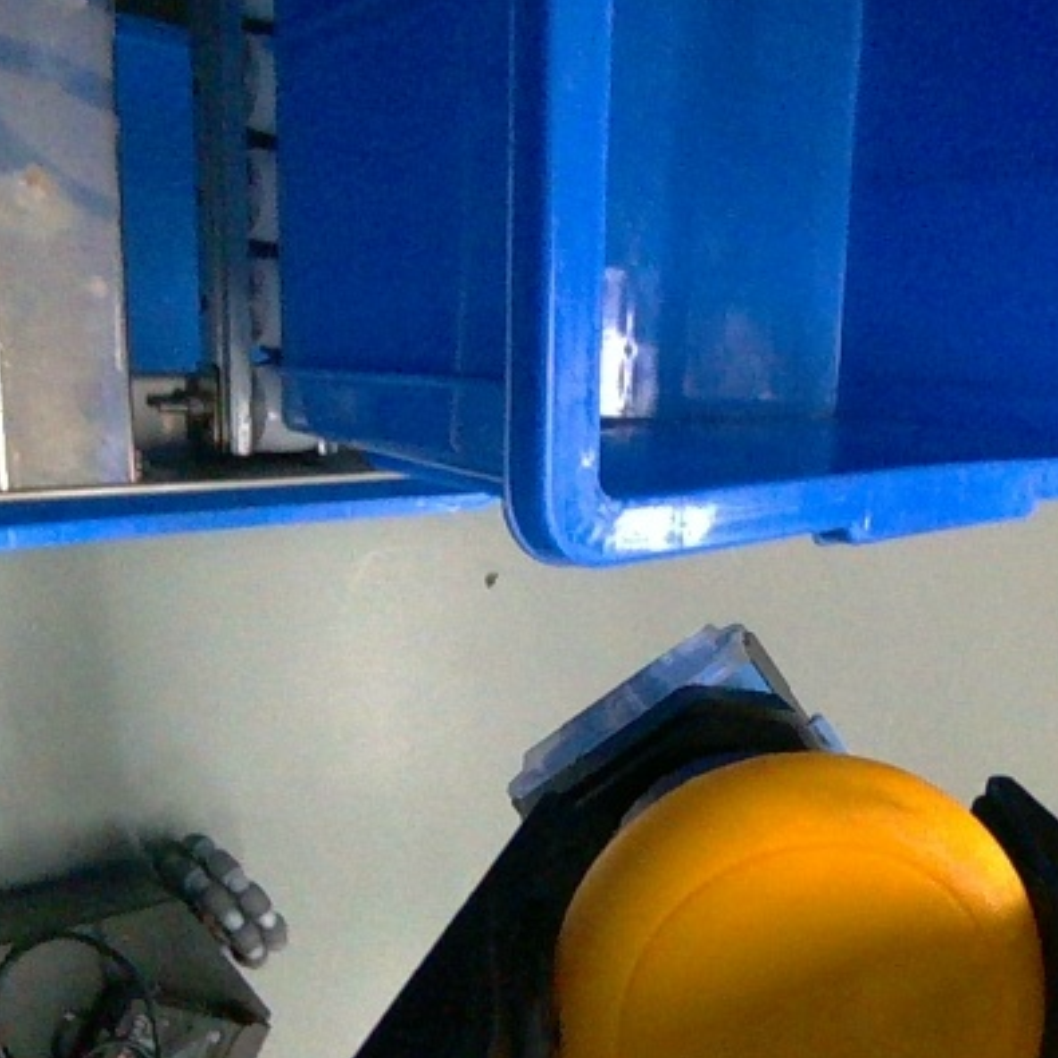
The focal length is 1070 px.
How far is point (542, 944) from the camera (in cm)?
7.9
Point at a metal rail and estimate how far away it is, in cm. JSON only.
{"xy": [44, 196], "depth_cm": 29.0}
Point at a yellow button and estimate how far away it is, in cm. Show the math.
Location: (799, 981)
Endpoints: (555, 983), (1043, 983)
Apparent size = 1043 - 555 = 488 px
Actual size ≈ 3.6 cm
Distance from the camera = focal length * actual size / apparent size = 1070 * 3.6 / 488 = 7.9 cm
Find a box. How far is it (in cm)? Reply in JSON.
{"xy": [850, 496], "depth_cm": 33.7}
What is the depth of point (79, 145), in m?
0.294
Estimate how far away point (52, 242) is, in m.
0.293
